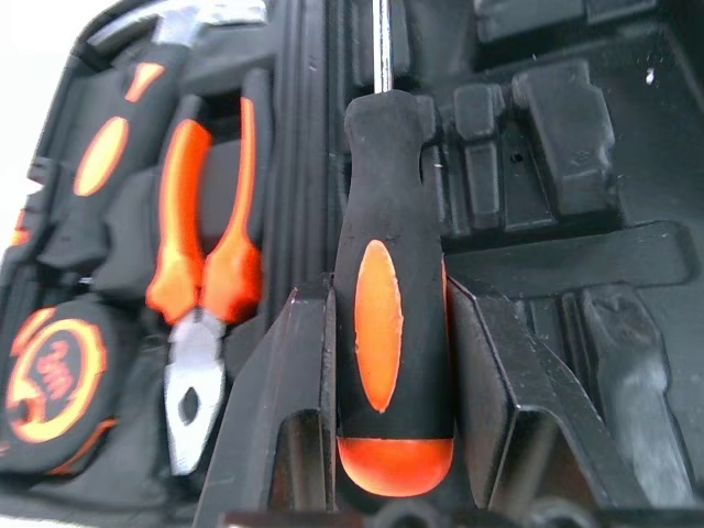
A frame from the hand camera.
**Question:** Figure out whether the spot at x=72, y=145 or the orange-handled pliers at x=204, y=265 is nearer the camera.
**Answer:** orange-handled pliers at x=204, y=265

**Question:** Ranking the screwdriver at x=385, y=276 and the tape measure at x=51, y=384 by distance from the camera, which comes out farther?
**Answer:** tape measure

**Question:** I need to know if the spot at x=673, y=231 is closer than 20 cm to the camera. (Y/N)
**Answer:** Y.

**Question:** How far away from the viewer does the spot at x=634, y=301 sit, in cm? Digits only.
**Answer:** 10.7

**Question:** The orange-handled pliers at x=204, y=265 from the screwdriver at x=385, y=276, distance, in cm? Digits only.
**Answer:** 9.3

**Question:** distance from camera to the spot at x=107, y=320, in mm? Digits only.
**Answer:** 156

